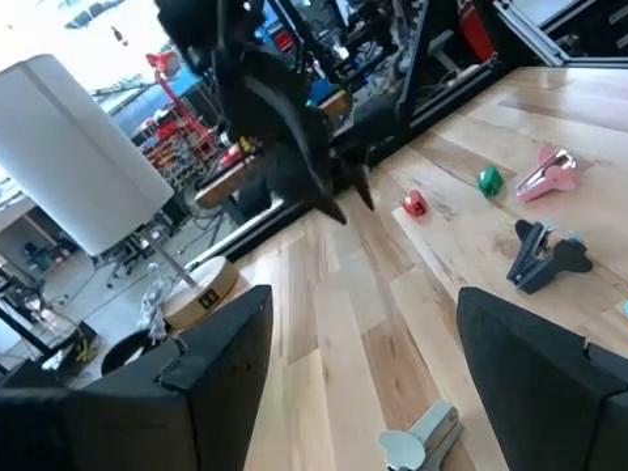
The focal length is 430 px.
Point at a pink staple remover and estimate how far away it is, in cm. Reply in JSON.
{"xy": [554, 175], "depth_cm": 37.9}
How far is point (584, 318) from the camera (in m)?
0.27
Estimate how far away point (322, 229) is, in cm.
66.0
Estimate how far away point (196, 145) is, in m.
4.58
